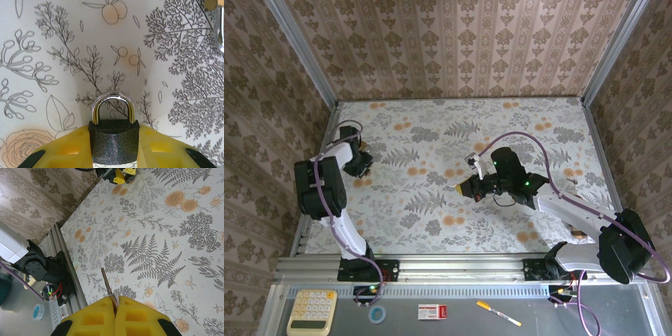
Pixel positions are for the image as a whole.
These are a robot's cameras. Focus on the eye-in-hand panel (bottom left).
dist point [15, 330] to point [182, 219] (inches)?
About 25.6 inches

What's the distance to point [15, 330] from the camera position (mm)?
About 496 millimetres

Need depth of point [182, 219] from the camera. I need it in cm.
About 27.2 centimetres

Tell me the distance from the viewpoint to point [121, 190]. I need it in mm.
About 436 millimetres

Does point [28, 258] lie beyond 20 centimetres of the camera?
Yes

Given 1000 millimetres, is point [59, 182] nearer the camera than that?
Yes

